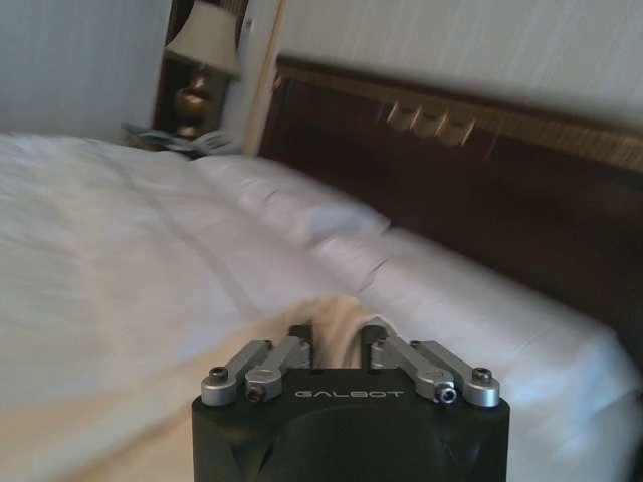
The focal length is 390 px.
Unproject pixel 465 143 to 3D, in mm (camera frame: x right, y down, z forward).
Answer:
(502, -338, 1321)

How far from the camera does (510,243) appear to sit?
1225mm

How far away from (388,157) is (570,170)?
2.117 ft

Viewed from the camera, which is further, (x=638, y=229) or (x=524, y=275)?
(x=524, y=275)

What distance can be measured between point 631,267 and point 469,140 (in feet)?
1.948

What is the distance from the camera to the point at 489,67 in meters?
1.329

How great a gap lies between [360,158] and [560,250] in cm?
84.5

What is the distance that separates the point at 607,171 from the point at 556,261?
27.4cm

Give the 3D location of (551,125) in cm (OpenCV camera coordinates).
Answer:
(67.8, -34.3, 112.9)

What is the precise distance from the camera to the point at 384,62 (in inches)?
64.64

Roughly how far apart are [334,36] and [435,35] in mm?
562

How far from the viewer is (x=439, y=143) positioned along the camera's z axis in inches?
54.84

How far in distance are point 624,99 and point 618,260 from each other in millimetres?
436

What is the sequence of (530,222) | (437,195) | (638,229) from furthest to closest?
1. (437,195)
2. (530,222)
3. (638,229)

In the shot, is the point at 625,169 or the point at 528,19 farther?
the point at 528,19

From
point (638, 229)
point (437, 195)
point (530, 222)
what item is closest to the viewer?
point (638, 229)

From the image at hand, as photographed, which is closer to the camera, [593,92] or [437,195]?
[593,92]

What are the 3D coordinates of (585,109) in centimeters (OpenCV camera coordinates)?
(76.7, -38.2, 111.4)

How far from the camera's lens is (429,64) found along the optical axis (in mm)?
1489

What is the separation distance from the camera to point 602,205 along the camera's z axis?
1.042m

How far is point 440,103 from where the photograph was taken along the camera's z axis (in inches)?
54.63

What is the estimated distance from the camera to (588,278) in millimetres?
1068

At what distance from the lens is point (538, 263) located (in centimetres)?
116.6
